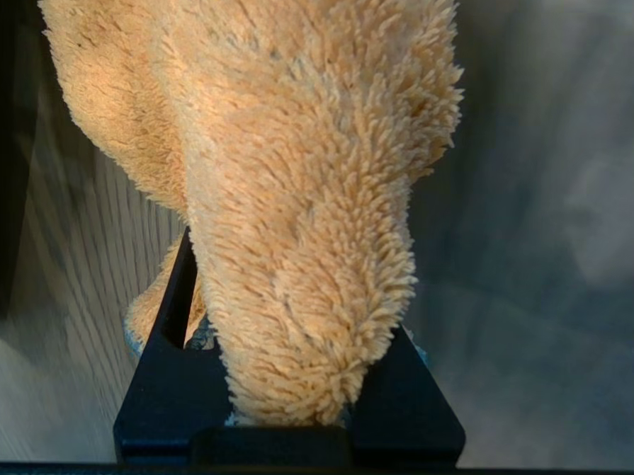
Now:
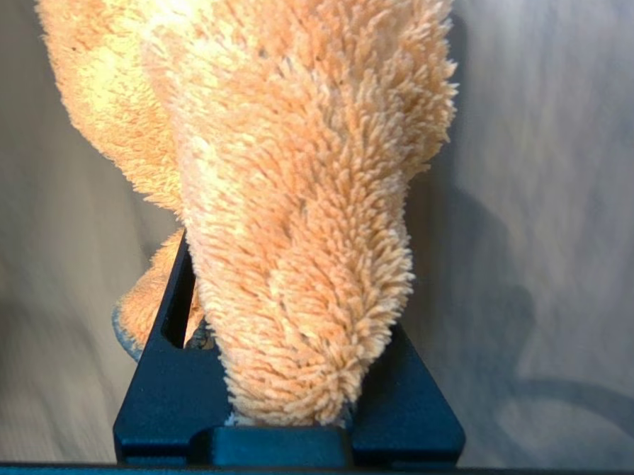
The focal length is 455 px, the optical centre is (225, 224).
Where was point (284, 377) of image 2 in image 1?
moved
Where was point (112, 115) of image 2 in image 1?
moved
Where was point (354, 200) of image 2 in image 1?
moved
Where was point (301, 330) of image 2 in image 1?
moved
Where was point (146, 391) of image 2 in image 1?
on the gripper
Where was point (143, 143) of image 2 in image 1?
moved
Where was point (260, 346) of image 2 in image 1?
moved
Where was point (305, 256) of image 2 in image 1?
moved
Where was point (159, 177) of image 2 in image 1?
moved
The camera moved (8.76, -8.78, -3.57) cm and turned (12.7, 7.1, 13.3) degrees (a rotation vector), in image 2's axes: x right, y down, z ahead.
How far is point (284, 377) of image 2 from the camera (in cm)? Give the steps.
In image 1: it moved, so can't triangulate
Estimated depth ≈ 6.5 cm
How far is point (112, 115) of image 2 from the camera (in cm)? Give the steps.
In image 1: it moved, so can't triangulate
Estimated depth ≈ 9.1 cm
